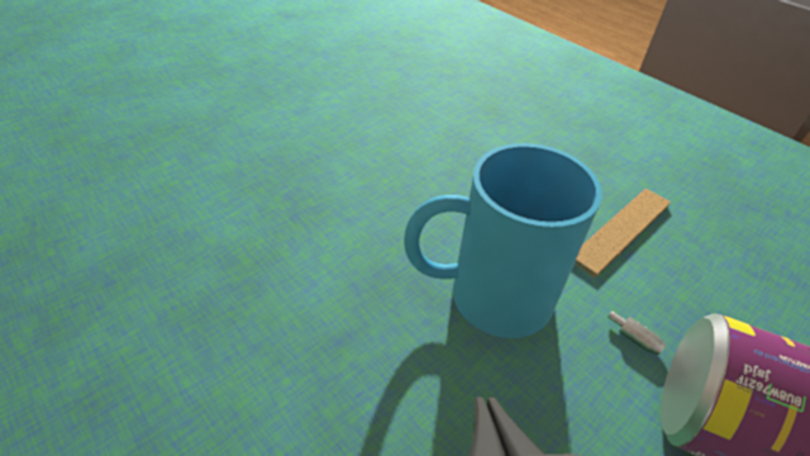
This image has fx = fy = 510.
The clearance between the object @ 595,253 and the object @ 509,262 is 1in.
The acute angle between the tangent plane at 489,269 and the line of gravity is 0°.
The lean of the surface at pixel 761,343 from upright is 79°.
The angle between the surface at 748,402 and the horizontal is 40°.
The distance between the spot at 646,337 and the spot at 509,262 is 5in.
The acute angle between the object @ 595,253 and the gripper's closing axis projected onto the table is 46°.
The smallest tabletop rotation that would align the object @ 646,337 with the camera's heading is 47°.
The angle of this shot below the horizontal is 45°.
